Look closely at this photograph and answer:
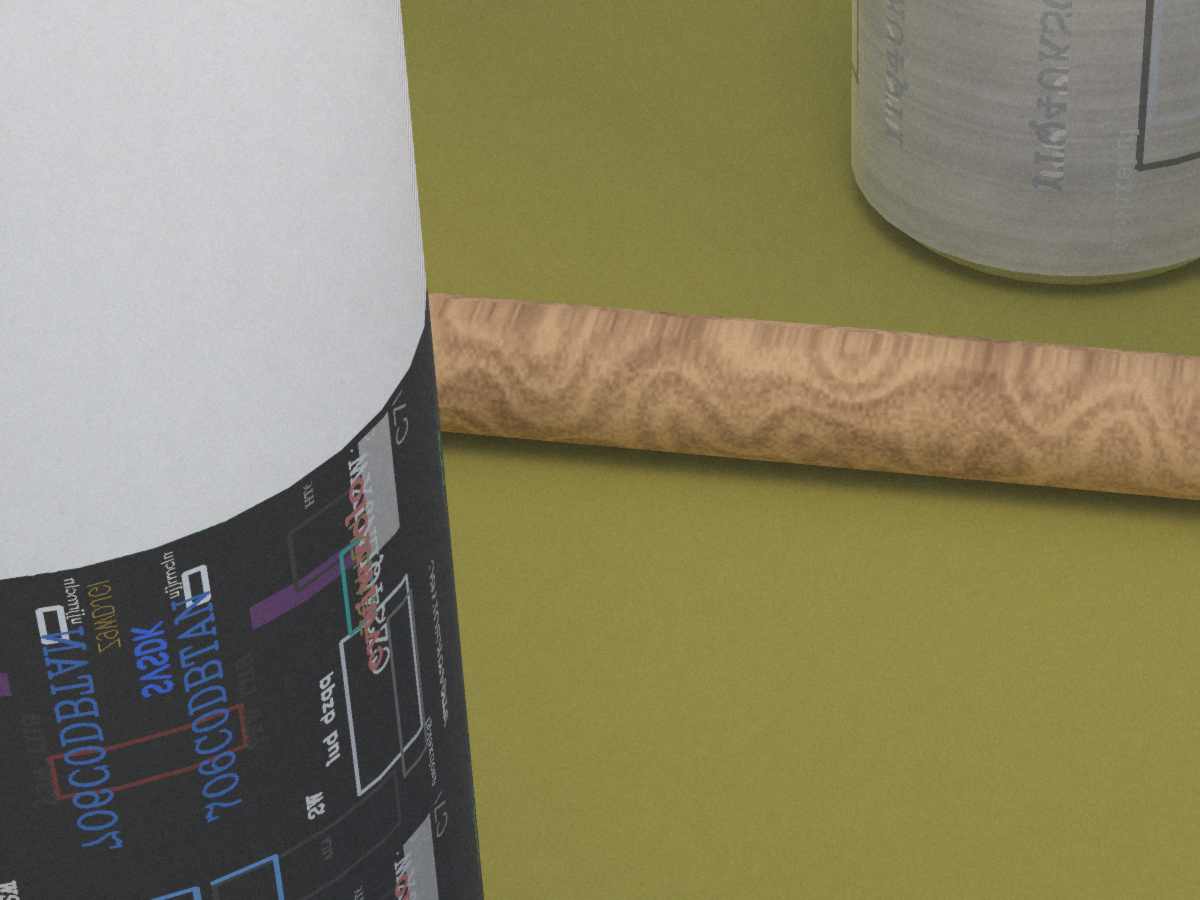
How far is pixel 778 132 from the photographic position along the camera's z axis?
664mm

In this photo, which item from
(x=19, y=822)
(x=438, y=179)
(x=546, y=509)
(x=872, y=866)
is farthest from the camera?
(x=438, y=179)

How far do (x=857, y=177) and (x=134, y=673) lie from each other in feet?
1.11

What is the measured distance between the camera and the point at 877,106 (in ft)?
2.01

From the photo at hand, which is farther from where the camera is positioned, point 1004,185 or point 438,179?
point 438,179

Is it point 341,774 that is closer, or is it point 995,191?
point 341,774

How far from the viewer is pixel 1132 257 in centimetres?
60.4

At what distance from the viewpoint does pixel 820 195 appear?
644 millimetres

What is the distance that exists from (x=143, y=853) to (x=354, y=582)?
3.6 cm

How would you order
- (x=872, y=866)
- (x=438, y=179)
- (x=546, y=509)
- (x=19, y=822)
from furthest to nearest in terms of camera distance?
1. (x=438, y=179)
2. (x=546, y=509)
3. (x=872, y=866)
4. (x=19, y=822)

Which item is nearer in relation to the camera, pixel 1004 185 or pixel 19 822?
pixel 19 822

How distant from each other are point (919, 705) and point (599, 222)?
15.7 centimetres

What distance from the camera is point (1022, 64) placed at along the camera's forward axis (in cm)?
58.1

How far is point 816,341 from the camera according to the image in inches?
22.02

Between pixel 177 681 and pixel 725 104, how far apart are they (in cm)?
37.2

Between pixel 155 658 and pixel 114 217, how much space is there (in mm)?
52

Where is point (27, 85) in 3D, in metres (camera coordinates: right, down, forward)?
(-0.050, -0.032, 0.278)

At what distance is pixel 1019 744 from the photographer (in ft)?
1.68

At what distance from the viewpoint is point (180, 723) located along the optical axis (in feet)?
1.07

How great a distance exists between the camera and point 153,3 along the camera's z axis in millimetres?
280

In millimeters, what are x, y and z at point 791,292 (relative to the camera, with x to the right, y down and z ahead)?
(37, -30, 617)

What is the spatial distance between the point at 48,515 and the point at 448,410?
267 millimetres

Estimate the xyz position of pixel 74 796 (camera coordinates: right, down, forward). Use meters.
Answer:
(-0.054, 0.035, 0.327)
